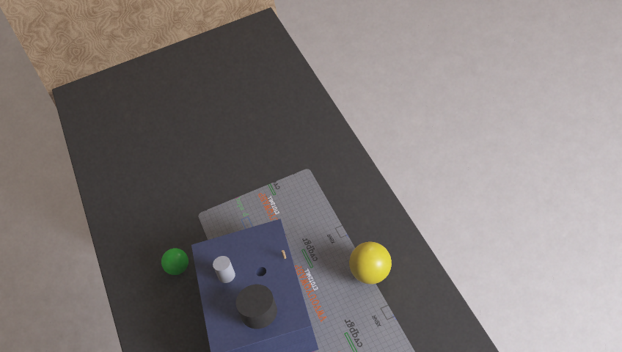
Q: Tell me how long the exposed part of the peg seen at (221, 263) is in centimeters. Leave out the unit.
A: 3.4
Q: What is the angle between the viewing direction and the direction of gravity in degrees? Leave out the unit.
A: 41
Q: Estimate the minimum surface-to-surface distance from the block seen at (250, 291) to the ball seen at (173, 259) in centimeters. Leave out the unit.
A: 2.0
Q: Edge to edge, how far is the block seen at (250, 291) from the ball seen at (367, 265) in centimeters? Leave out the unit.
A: 8.3
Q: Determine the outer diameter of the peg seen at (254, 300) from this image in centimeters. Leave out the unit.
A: 5.5
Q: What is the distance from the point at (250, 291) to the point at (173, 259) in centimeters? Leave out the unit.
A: 19.9
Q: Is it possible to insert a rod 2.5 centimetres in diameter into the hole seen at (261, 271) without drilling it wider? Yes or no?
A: no
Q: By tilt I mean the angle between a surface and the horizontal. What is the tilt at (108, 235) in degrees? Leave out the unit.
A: 0
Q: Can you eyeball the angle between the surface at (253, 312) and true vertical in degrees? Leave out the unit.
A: 89
